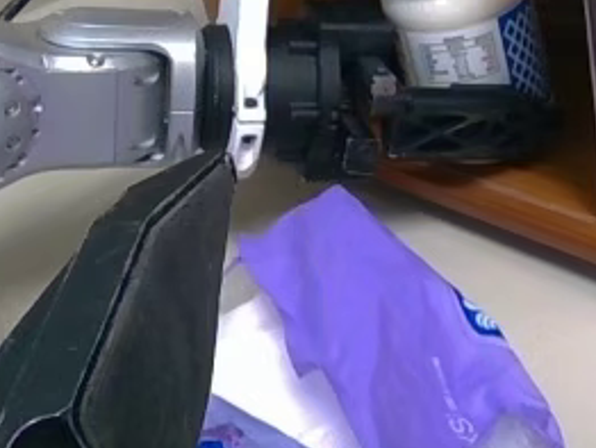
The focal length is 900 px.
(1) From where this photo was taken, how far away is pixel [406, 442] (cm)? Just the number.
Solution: 20.6
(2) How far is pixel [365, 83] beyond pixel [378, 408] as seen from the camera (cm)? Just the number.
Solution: 9.7
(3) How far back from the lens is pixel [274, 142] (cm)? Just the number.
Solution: 31.9
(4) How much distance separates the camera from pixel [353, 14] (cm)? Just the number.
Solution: 32.4
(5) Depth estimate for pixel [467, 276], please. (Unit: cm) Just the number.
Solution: 32.1
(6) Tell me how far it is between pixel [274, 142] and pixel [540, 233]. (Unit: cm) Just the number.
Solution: 9.8
